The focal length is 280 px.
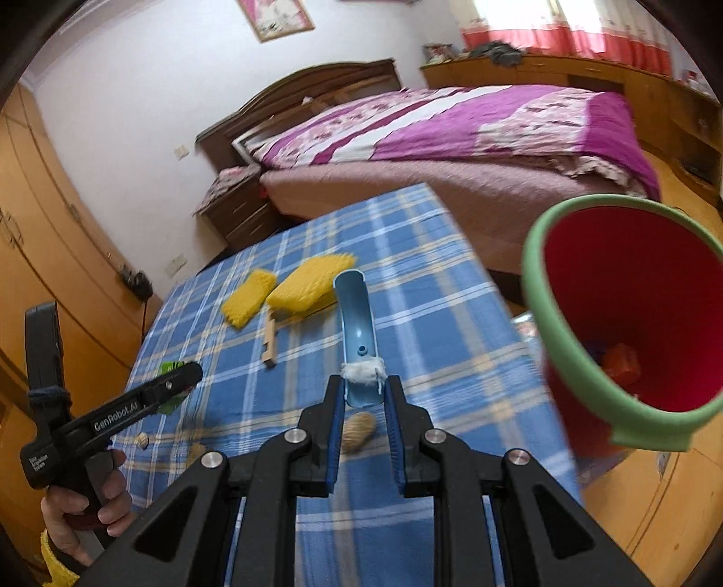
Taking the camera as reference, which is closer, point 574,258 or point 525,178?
point 574,258

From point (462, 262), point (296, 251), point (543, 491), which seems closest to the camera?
point (543, 491)

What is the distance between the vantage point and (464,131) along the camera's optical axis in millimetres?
626

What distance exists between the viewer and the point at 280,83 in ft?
5.082

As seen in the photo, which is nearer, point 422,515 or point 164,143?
point 422,515

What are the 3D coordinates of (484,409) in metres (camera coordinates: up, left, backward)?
(-0.061, -0.078, -0.158)

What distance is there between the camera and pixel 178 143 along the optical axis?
1.353 metres

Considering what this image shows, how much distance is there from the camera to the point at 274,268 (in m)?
0.386

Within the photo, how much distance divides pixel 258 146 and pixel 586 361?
6.819 ft

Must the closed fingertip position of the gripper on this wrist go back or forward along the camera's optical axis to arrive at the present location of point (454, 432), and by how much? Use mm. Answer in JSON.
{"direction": "forward", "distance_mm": 26}

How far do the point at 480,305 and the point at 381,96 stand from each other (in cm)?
248.6

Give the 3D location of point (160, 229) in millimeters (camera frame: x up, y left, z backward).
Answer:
(604, 1439, -1523)

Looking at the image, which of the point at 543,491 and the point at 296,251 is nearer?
the point at 543,491

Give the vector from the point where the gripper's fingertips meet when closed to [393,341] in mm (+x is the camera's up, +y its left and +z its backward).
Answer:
(15, -24, -92)

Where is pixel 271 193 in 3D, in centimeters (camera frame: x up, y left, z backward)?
(76.7, 58.2, -158.2)

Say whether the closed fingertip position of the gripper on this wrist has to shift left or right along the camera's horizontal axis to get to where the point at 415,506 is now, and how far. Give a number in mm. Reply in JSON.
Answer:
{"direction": "right", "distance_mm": 30}

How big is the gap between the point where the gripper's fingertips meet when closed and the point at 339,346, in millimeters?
114

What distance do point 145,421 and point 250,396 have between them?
0.672ft

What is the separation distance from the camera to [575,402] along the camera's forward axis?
5.79 inches

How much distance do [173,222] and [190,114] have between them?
2.717 ft

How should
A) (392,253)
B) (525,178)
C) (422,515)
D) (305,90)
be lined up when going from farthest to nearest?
(305,90)
(525,178)
(392,253)
(422,515)

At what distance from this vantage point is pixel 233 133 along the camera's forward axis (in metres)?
1.549

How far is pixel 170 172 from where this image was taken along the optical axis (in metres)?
1.408

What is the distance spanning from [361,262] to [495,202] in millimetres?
464

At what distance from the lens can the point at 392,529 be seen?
127 mm

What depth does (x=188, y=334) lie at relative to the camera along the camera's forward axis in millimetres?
363

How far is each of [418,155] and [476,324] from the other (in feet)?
2.421
